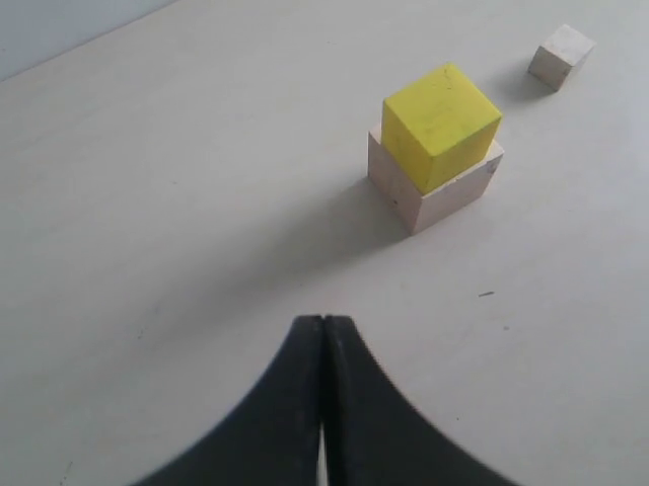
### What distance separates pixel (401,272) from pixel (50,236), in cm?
about 33.9 centimeters

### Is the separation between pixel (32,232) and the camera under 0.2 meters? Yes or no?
no

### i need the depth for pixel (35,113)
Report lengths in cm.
about 54.8 centimeters

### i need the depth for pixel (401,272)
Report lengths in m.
about 0.451 meters

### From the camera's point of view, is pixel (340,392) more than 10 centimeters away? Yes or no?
no

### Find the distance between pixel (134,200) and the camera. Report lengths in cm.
about 49.8 centimeters

